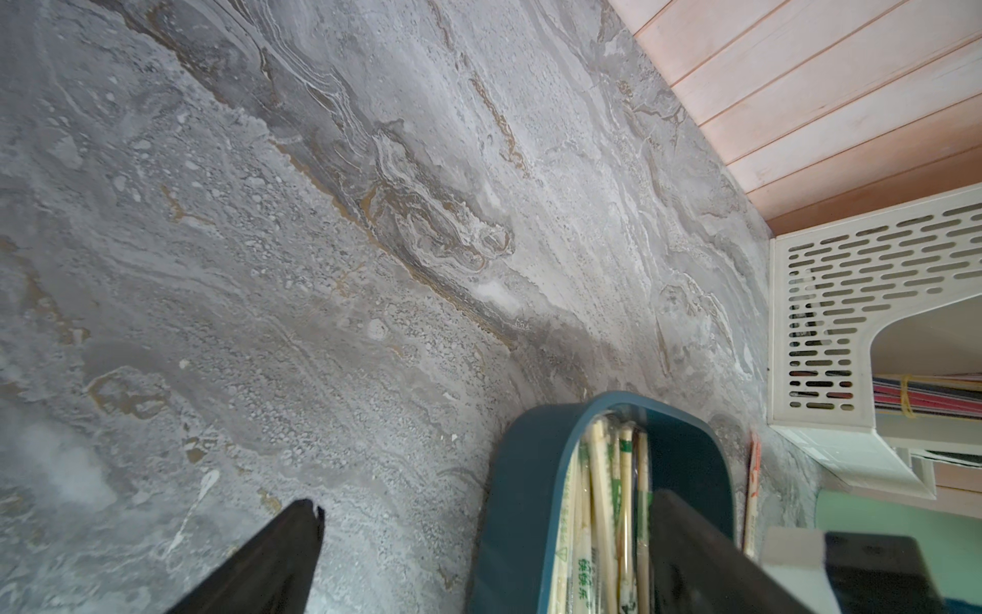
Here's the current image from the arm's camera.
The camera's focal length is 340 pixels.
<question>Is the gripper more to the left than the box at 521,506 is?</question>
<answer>yep</answer>
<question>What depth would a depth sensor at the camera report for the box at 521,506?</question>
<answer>It's roughly 15.9 centimetres from the lens.</answer>
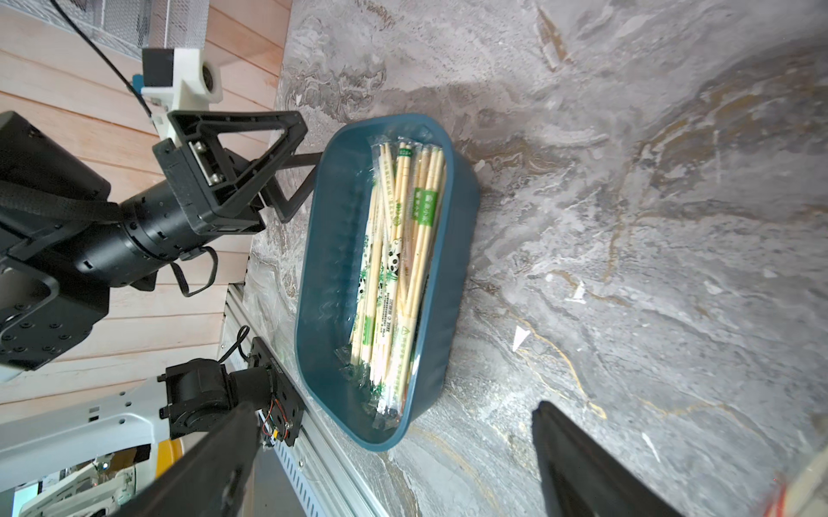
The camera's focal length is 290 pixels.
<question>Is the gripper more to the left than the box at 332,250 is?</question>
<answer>nope</answer>
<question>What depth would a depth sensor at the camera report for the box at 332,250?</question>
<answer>It's roughly 32.1 centimetres from the lens.</answer>
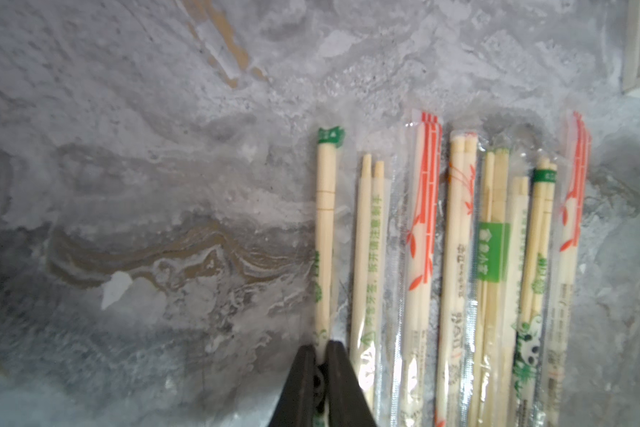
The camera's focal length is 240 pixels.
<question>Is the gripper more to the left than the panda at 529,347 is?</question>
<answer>yep</answer>
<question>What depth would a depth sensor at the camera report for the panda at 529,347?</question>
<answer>It's roughly 12.7 centimetres from the lens.</answer>
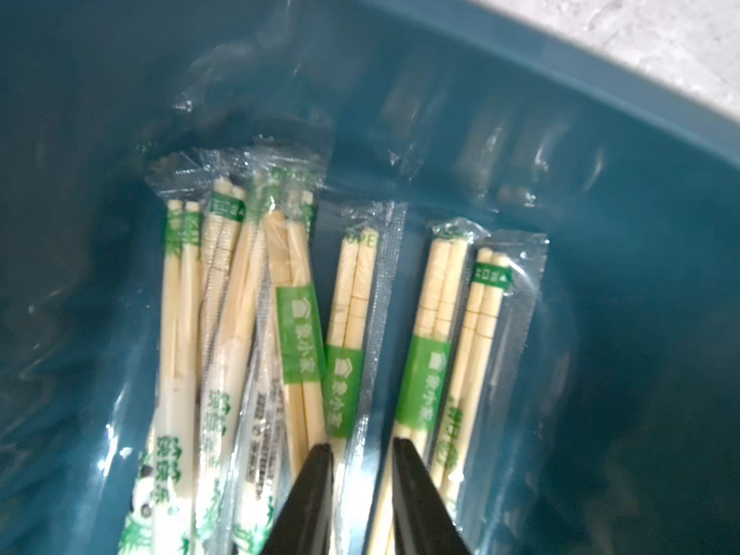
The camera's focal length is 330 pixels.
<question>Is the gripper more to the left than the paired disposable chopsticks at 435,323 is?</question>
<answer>yep</answer>
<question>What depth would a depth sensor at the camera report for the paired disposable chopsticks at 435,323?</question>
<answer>It's roughly 10.0 centimetres from the lens.</answer>
